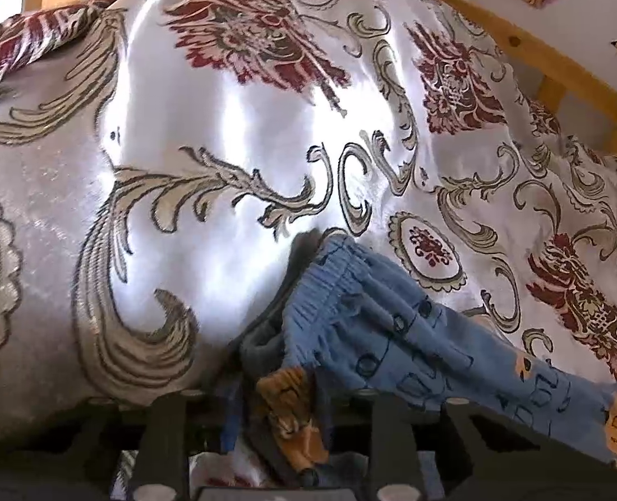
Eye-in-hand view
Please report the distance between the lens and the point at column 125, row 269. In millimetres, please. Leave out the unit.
117
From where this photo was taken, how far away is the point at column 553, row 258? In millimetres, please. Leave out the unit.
384
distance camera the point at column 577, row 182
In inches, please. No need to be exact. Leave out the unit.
18
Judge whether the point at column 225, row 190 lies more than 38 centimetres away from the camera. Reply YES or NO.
NO.
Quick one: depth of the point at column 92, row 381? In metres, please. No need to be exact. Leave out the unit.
0.09
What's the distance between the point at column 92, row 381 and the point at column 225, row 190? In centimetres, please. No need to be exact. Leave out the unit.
10
